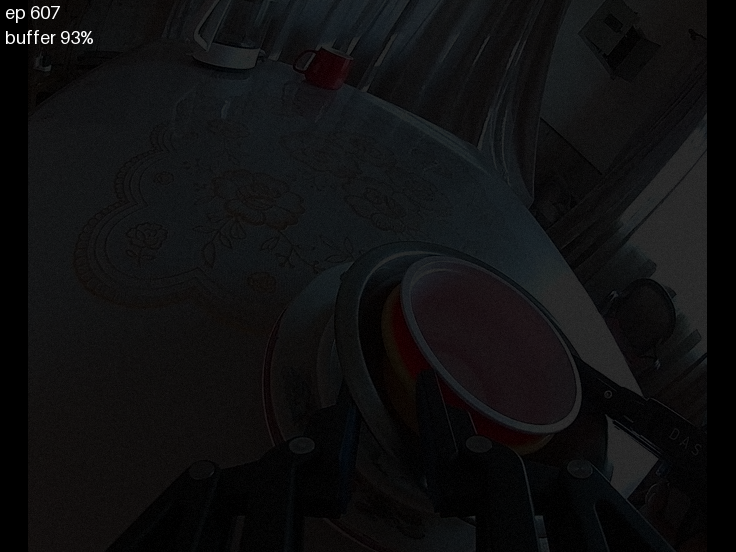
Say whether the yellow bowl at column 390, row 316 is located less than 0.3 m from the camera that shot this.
Yes.

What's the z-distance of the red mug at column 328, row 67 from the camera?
Around 0.61 m.

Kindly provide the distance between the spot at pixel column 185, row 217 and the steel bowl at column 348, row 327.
Around 0.19 m.

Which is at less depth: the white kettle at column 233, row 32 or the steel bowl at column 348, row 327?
The steel bowl.

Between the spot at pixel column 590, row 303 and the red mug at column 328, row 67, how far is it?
Around 0.74 m.

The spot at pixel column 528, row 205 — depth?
Around 2.10 m.

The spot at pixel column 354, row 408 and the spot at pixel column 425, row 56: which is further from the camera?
The spot at pixel column 425, row 56.

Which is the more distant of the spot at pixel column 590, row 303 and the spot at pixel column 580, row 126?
The spot at pixel column 580, row 126.

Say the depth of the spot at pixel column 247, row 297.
Around 0.22 m.

